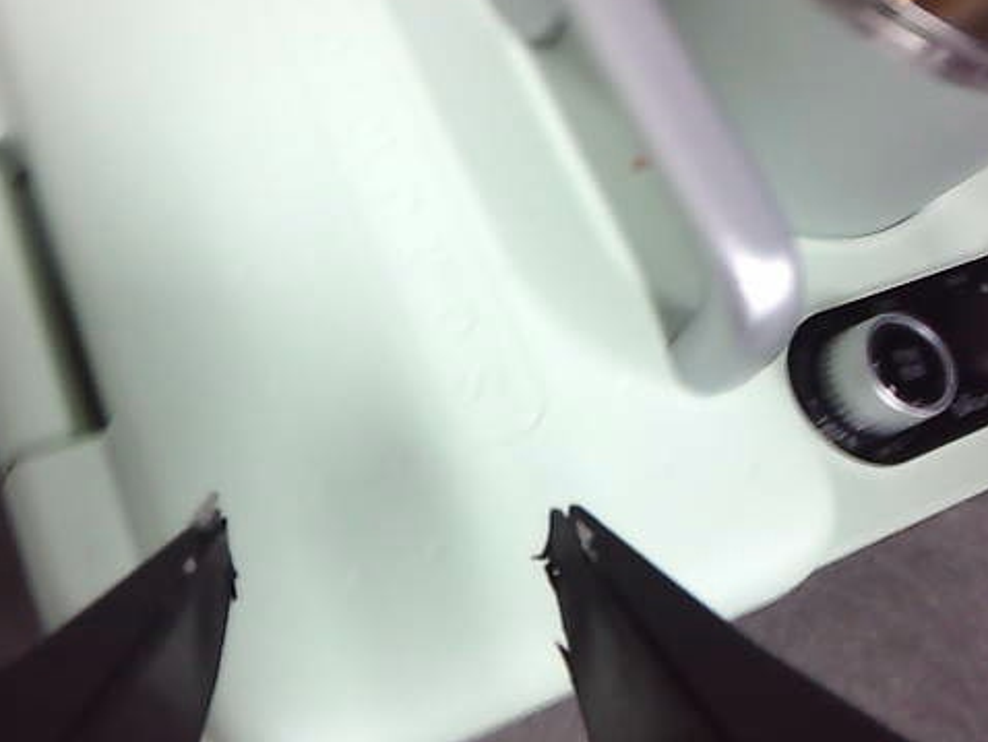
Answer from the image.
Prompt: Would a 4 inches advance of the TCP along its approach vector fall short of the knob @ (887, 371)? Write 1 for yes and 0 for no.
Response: 1

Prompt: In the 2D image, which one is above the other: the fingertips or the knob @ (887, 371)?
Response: the knob @ (887, 371)

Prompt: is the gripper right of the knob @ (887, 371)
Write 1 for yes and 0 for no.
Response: 0

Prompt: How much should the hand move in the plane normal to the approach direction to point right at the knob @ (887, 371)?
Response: right: 5.6 inches; down: 1.6 inches

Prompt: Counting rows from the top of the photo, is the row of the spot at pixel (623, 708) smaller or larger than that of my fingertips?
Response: larger

